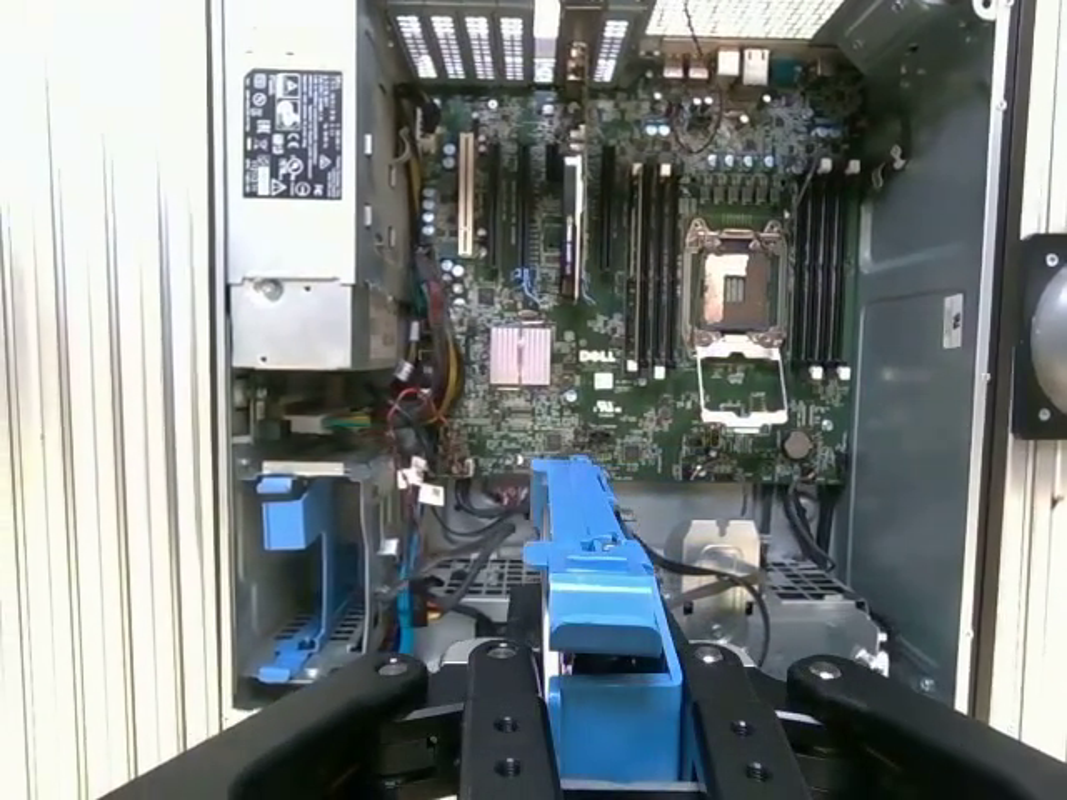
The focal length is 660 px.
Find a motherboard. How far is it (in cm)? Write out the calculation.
Pixel: (642, 242)
Edge pixels: (631, 477), (640, 84)
Size in the image = √((640 - 631)² + (477 - 84)²) = 393 px
Actual size ≈ 29.1 cm
Distance from the camera = focal length · actual size / size in the image = 660 · 29.1 / 393 = 48.9 cm
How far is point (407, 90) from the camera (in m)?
0.43
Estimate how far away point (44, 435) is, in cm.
53.1
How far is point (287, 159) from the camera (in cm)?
33.8
